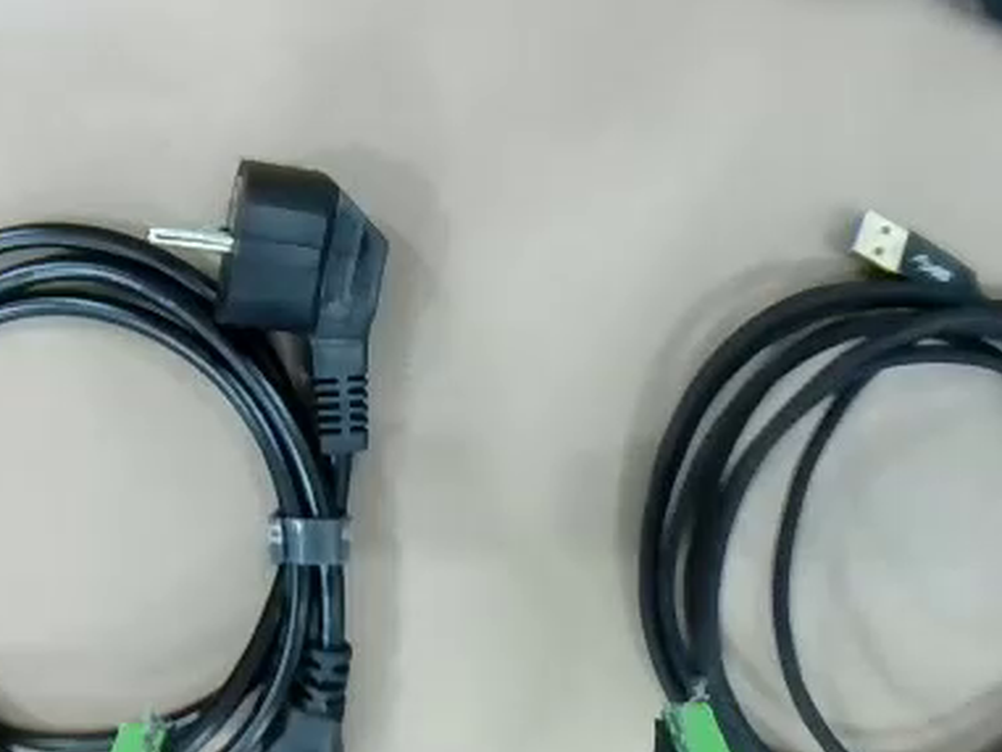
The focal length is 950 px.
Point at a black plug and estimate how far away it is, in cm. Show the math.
Location: (303, 253)
Edge pixels: (270, 329), (383, 238)
Size in the image = √((383 - 270)² + (329 - 238)²) = 145 px
True size ≈ 3.2 cm
Depth = focal length × true size / size in the image = 950 × 3.2 / 145 = 21.0 cm
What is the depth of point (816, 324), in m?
0.206
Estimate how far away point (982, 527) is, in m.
0.222
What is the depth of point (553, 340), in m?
0.223
